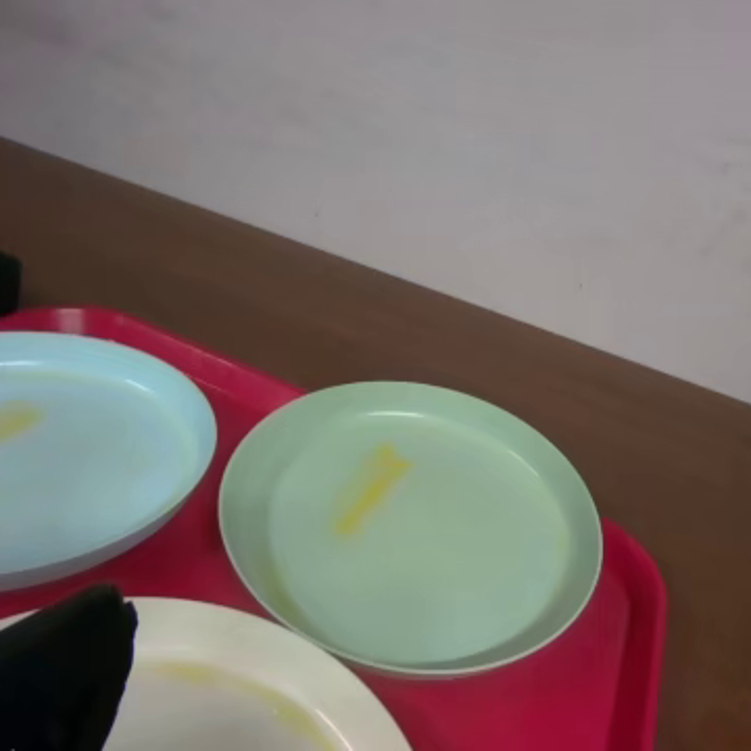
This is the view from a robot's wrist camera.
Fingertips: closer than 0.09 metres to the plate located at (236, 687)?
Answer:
no
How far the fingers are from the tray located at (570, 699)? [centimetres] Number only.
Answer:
22.8
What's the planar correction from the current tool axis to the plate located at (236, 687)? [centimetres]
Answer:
left: 8.2, down: 14.3
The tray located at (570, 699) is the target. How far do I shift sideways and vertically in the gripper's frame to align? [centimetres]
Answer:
right: 5.1, down: 17.8
